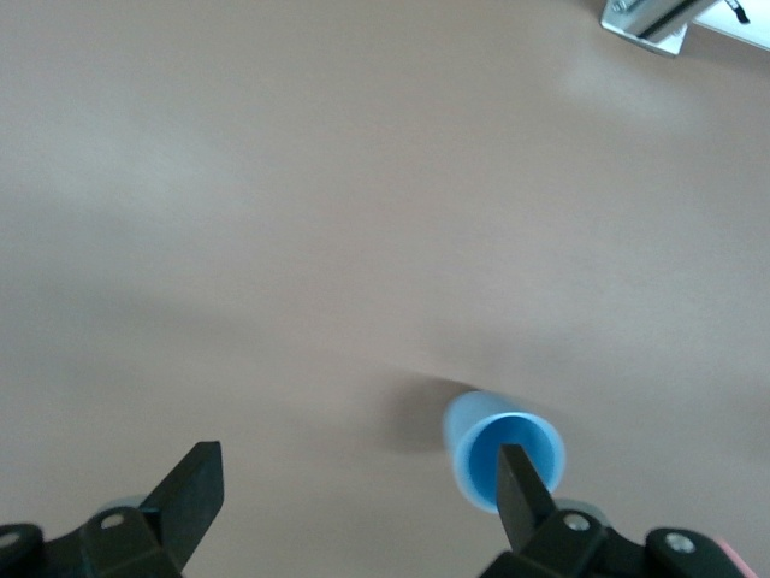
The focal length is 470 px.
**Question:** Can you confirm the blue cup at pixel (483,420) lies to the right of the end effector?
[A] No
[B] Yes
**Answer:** B

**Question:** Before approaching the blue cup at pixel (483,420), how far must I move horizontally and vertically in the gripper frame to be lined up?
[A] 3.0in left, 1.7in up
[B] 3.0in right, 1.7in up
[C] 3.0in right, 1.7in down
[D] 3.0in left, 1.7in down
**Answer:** C

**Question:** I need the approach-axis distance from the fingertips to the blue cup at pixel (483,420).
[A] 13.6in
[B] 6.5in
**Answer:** B

